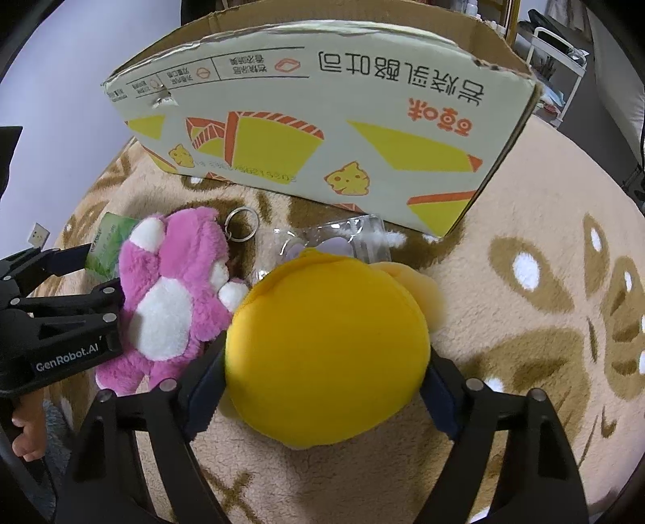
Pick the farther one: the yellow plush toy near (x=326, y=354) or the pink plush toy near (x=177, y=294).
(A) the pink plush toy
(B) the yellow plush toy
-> A
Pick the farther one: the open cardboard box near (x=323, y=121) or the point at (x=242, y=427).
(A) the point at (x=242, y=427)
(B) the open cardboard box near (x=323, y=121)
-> A
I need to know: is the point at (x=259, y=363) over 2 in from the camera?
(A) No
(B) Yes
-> B
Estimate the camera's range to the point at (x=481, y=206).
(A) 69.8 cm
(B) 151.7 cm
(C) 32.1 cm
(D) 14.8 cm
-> D
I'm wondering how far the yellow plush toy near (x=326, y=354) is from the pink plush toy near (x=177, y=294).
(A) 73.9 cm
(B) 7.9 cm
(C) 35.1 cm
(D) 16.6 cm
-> B
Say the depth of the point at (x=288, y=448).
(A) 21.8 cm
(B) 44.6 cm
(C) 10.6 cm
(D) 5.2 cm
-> C
